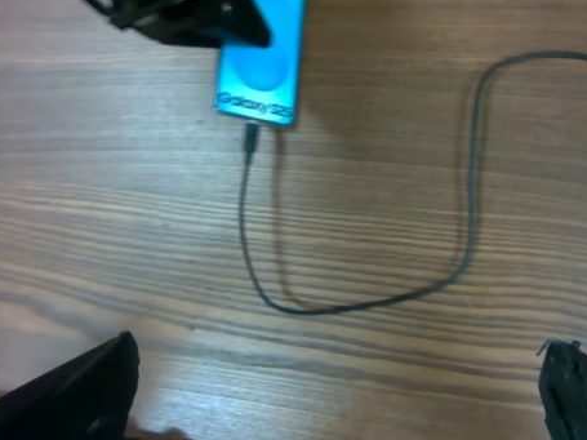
the phone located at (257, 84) left/right of gripper ... Left
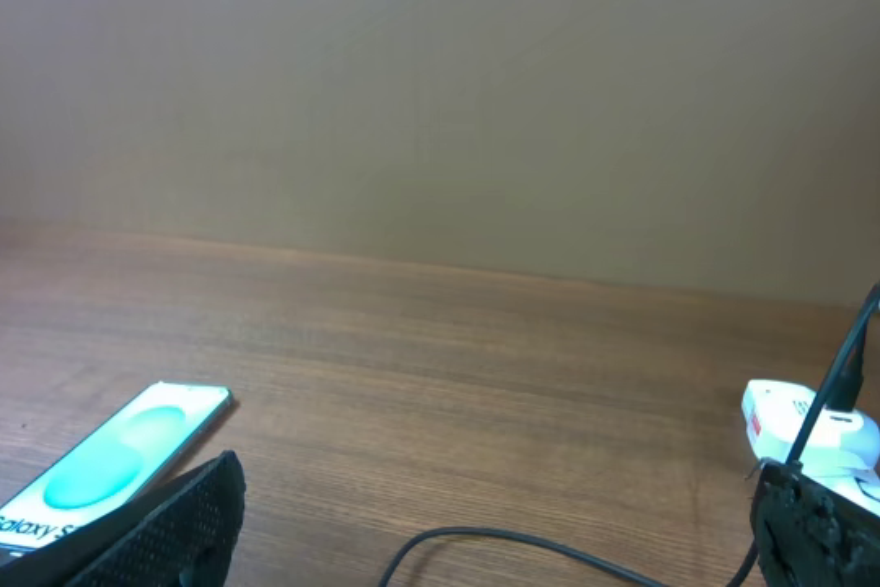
the phone left/right of gripper ... Left
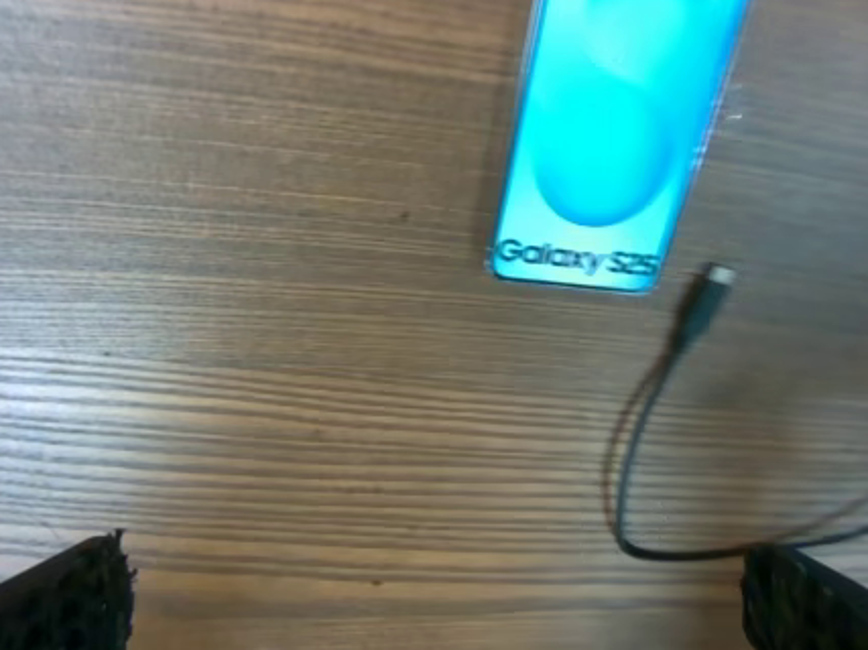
the phone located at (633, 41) left/right of gripper ... Right
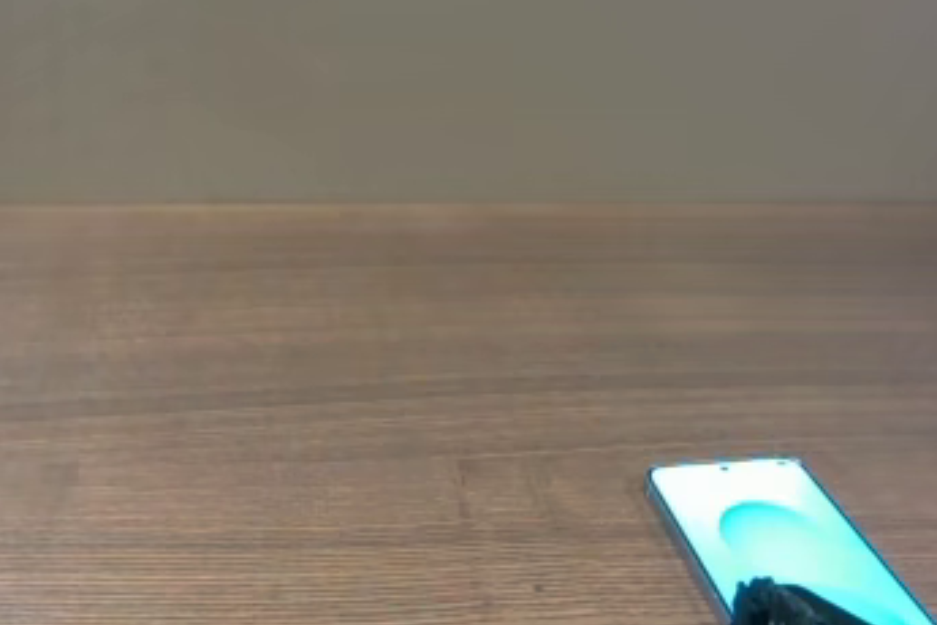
the phone left/right of gripper ... Right
